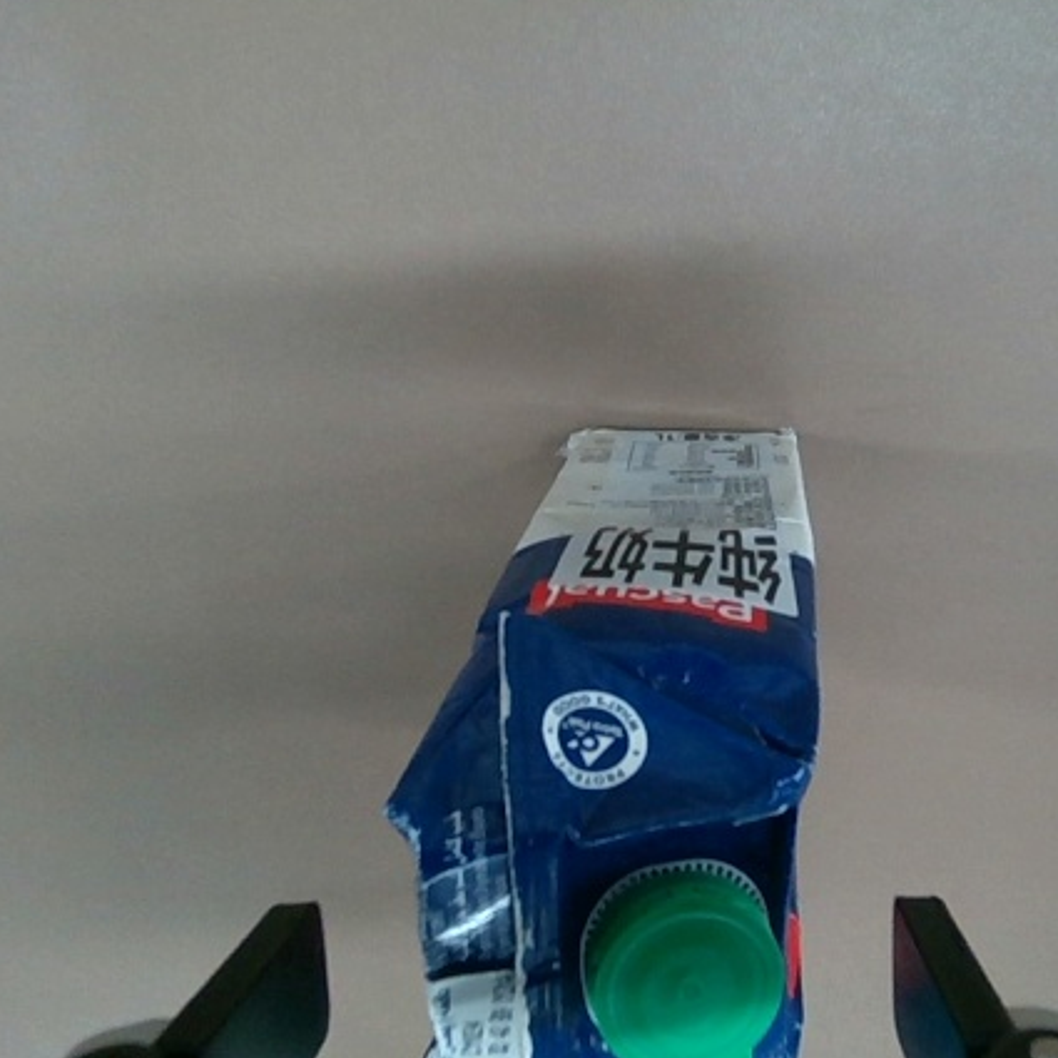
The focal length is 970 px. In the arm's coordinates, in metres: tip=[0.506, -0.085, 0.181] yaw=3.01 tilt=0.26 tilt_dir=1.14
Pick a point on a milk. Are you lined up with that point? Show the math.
Milk: pixel (631, 785)
Spot straight below the gripper: (609, 914)
Error right in the picture ≈ 0.005 m
Error up in the picture ≈ 0.027 m
Picture right, in the arm's axes = (cos(yaw), sin(yaw)) = (cos(3.01), sin(3.01)) = (-0.991, 0.131)
Picture up, in the arm's axes = (-sin(yaw), cos(yaw)) = (-0.131, -0.991)
Move = error right * picture right + error up * picture up = 0.005 * (-0.991, 0.131) + 0.027 * (-0.131, -0.991) = (-0.008, -0.026) m
New position = tip + move = (0.506, -0.085) + (-0.008, -0.026) = (0.498, -0.111) m
Length of the move = sqrt((-0.008)^2 + (-0.026)^2) = 0.027 m
Lined up (within 0.02 m)? 0.027 >= 0.02, so no
